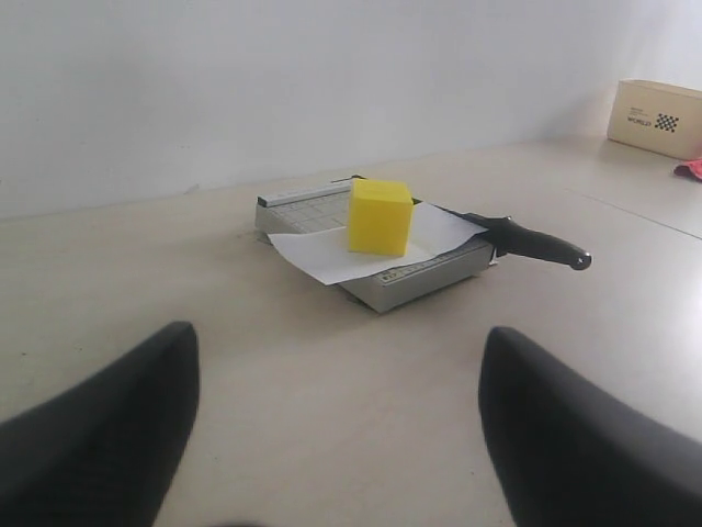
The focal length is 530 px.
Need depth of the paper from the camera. 0.623 metres
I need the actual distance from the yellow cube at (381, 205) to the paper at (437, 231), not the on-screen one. 0.119 metres
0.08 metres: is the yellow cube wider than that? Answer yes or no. no
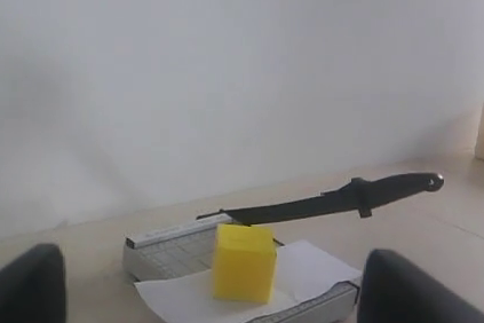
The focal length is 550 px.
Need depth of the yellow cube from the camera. 0.577 metres
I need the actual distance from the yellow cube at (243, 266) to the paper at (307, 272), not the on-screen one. 0.122 metres
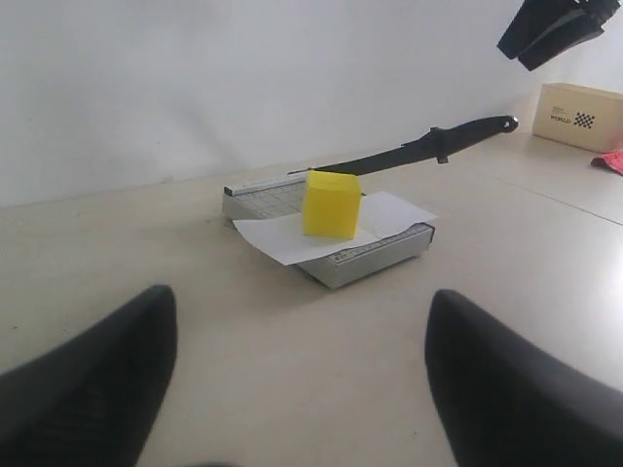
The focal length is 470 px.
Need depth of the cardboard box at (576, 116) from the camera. 1.285 metres
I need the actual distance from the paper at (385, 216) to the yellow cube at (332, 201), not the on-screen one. 0.118 metres
